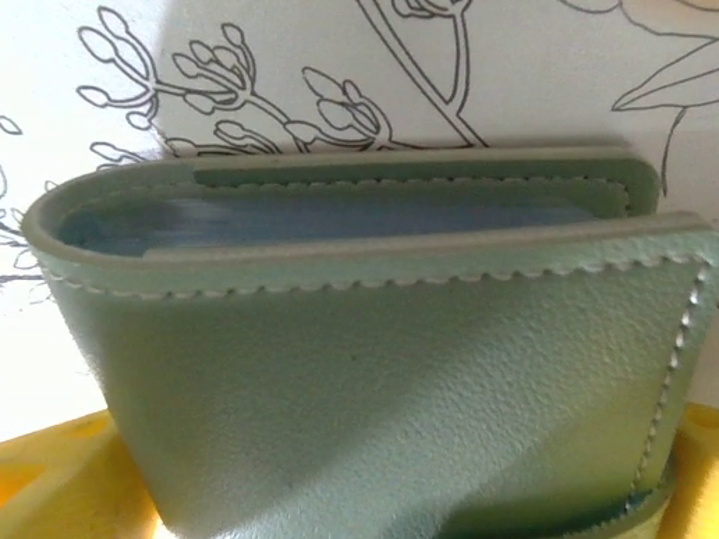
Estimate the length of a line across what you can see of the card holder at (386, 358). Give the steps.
Real size ≈ 6.7 cm
Edge pixels: (87, 360), (701, 346)
Apparent size = √((701 - 87)² + (360 - 346)²) = 614 px
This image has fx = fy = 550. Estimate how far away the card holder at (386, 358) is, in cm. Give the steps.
Depth = focal length · real size / apparent size = 550 · 6.7 / 614 = 6.0 cm
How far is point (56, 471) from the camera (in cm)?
6.8
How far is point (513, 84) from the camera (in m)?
0.065
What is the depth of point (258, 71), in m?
0.065
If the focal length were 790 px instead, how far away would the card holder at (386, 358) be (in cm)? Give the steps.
Depth = focal length · real size / apparent size = 790 · 6.7 / 614 = 8.6 cm
